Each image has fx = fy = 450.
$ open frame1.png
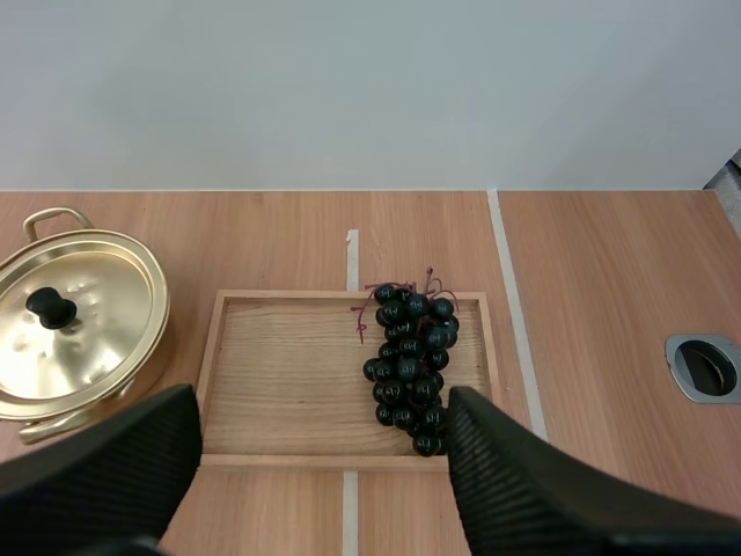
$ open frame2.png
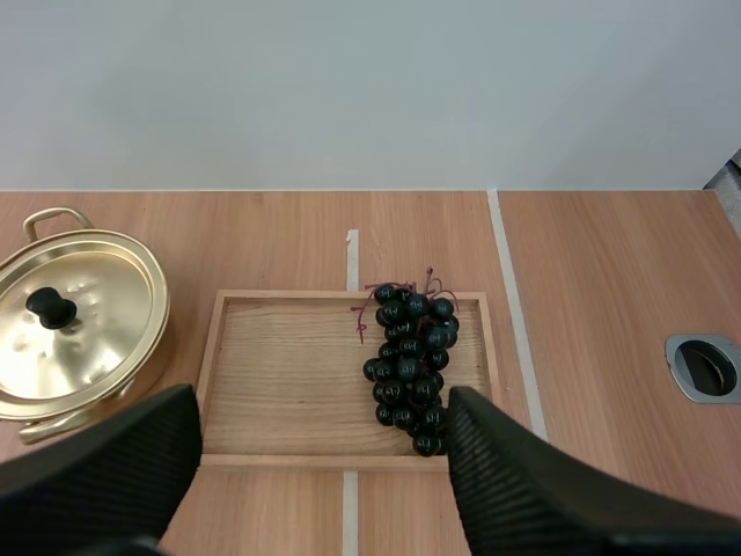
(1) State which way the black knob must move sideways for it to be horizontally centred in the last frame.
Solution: right
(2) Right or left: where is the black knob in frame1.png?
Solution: left
